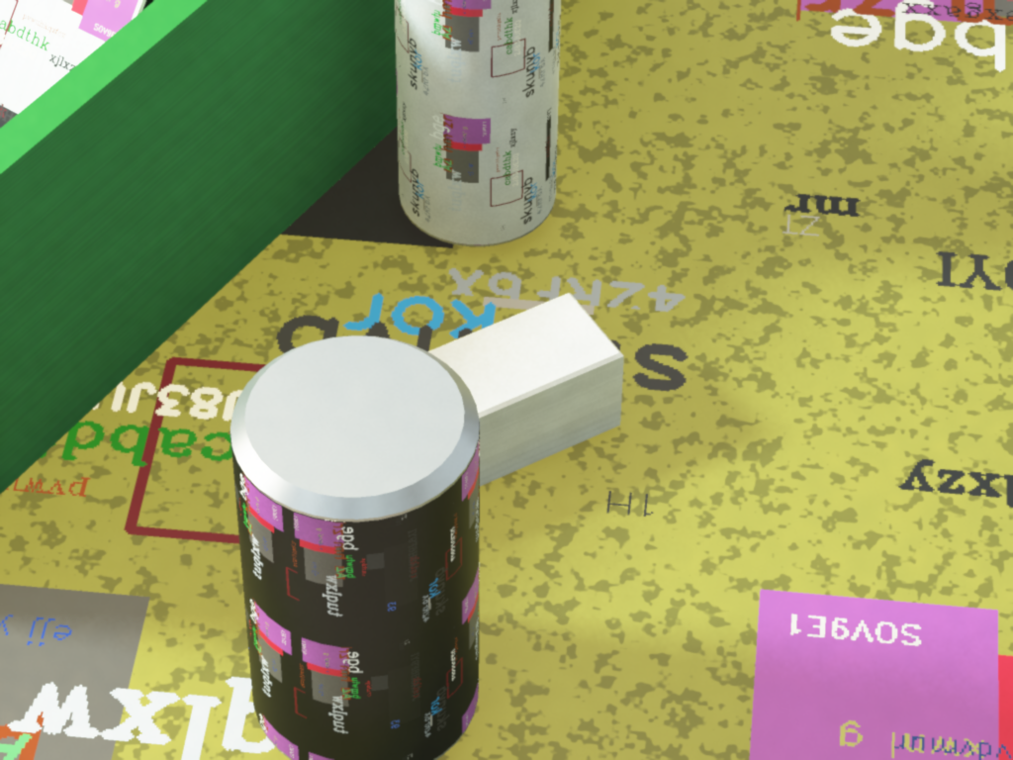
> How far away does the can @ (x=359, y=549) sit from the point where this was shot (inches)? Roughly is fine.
32
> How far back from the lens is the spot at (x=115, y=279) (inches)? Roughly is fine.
38
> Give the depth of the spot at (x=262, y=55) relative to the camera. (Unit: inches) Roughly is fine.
38
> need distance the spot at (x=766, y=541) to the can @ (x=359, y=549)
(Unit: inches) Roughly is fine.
7
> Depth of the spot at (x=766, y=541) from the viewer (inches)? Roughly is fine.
37
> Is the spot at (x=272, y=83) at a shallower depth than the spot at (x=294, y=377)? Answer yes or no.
no
